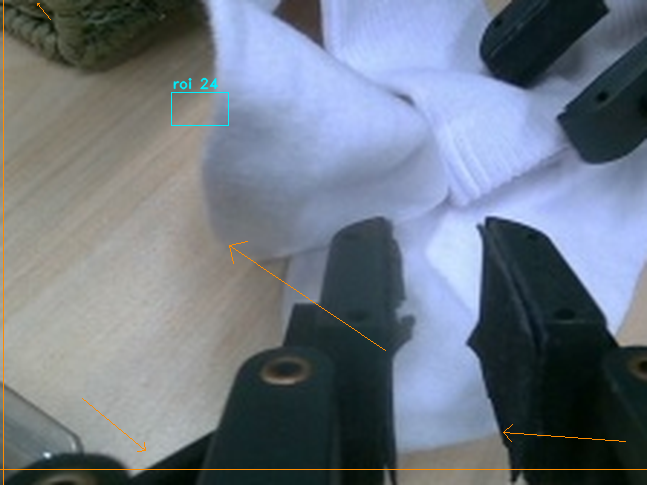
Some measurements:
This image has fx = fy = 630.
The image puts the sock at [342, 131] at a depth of 0.113 metres.
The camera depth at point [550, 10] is 0.174 metres.
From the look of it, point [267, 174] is 0.108 metres from the camera.
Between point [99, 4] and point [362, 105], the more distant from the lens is point [99, 4].
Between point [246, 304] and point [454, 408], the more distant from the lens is point [246, 304].
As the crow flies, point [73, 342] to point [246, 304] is 0.035 metres.
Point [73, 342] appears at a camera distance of 0.130 metres.
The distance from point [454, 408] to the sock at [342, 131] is 0.056 metres.
